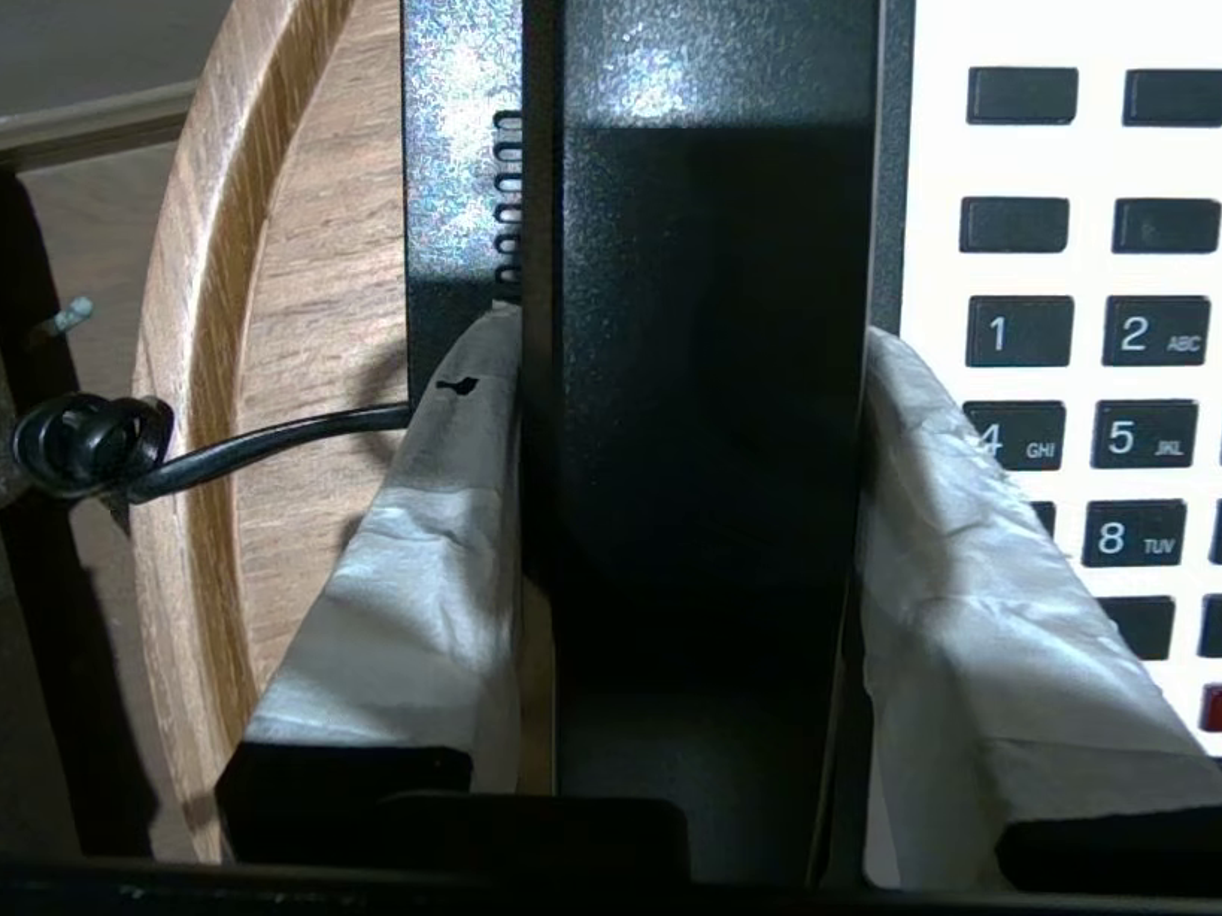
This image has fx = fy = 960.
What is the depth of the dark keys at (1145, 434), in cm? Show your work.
Real span ≈ 1.5 cm
Endpoints: (1095, 434), (1194, 434)
Apparent span = 1194 − 1095 = 99 px
Distance from the camera = focal length × real span / apparent span = 960 × 1.5 / 99 = 14.5 cm
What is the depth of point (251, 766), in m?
0.07
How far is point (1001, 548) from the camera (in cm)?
9.3
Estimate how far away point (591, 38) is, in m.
0.10
